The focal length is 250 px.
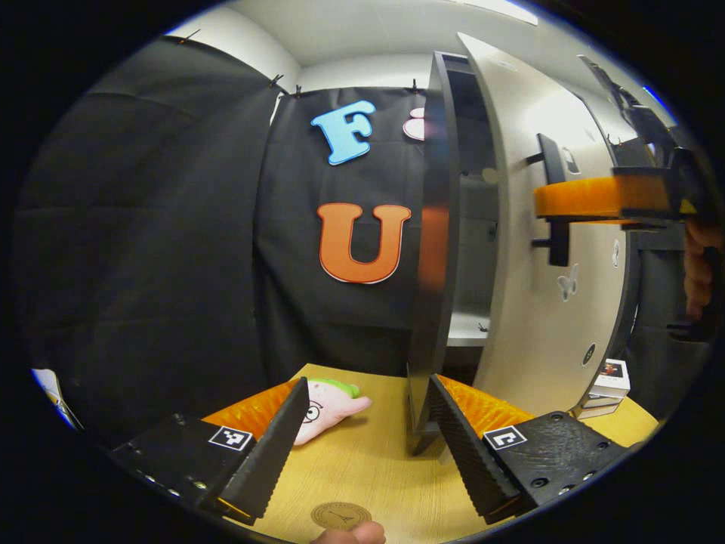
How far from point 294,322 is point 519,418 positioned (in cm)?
81.2

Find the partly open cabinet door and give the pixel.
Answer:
(535, 302)

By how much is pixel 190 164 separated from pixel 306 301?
634 millimetres

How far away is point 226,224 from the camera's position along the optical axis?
65.6 centimetres

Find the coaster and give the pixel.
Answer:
(340, 515)

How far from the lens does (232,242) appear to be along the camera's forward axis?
682 mm

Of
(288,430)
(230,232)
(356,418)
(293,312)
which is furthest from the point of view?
(293,312)

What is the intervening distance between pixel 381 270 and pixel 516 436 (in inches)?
26.98

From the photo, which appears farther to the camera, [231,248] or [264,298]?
[264,298]

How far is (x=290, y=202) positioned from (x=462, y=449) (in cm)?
83.8

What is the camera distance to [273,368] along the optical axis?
83.3 cm

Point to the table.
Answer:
(384,476)

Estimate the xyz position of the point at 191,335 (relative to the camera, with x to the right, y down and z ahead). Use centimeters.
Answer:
(-52.9, 21.5, 58.4)

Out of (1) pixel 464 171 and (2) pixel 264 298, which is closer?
(1) pixel 464 171

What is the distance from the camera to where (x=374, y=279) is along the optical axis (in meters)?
0.74

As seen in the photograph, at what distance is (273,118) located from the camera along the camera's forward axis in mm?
734

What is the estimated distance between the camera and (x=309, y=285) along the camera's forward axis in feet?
2.57

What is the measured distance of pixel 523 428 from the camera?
60 mm

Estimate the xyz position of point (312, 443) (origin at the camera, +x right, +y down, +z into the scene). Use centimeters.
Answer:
(-11.5, 41.7, 38.6)

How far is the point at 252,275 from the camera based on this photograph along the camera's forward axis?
0.76 metres
